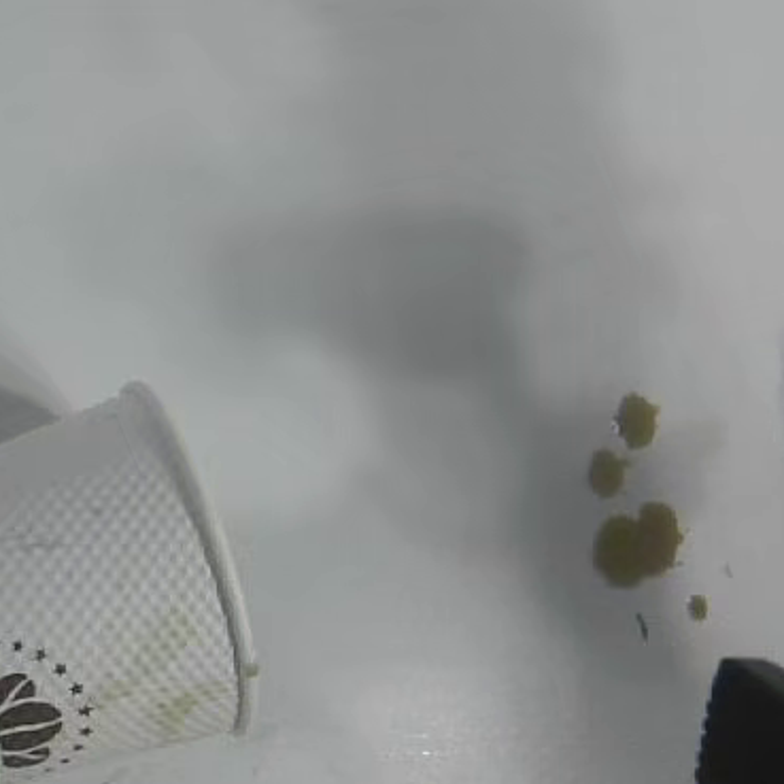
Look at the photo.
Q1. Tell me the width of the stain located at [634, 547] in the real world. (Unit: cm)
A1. 2

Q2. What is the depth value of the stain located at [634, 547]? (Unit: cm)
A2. 34

